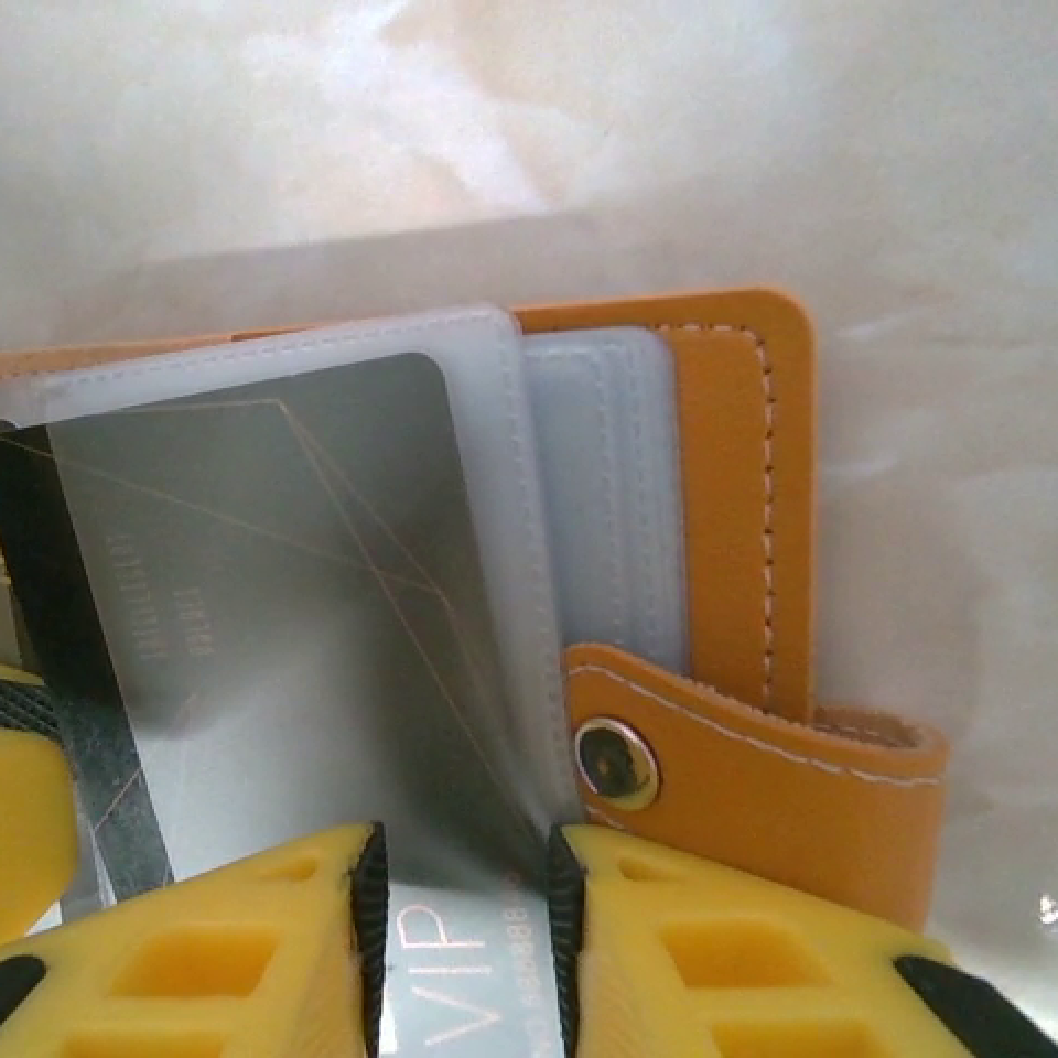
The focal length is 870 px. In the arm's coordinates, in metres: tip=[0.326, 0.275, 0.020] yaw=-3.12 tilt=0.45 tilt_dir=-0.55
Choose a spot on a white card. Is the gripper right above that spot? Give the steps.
White card: at (461, 1003)
Where the gripper would land: (477, 856)
Error right in the picture ≈ -0.003 m
Error up in the picture ≈ -0.021 m
Picture right, in the arm's axes = (cos(yaw), sin(yaw)) = (cos(-3.12), sin(-3.12)) = (-1.000, -0.022)
Picture up, in the arm's axes = (-sin(yaw), cos(yaw)) = (0.022, -1.000)
Move = error right × picture right + error up × picture up = -0.003 × (-1.000, -0.022) + (-0.021) × (0.022, -1.000) = (0.003, 0.021) m
Goal = tip + move = (0.326, 0.275) + (0.003, 0.021) = (0.329, 0.296) m
Length of the move = √(0.003² + 0.021²) = 0.021 m
Lined up (within 0.02 m)? 0.021 ≥ 0.02, so no
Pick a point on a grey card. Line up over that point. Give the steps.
Grey card: at (292, 596)
Where the gripper would land: (477, 856)
Error right in the picture ≈ -0.020 m
Error up in the picture ≈ 0.028 m
Picture right, in the arm's axes = (cos(yaw), sin(yaw)) = (cos(-3.12), sin(-3.12)) = (-1.000, -0.022)
Picture up, in the arm's axes = (-sin(yaw), cos(yaw)) = (0.022, -1.000)
Move = error right × picture right + error up × picture up = -0.020 × (-1.000, -0.022) + 0.028 × (0.022, -1.000) = (0.021, -0.028) m
Goal = tip + move = (0.326, 0.275) + (0.021, -0.028) = (0.347, 0.247) m
Length of the move = √(0.021² + (-0.028)²) = 0.035 m
Already lined up (within 0.02 m)? 0.035 ≥ 0.02, so no
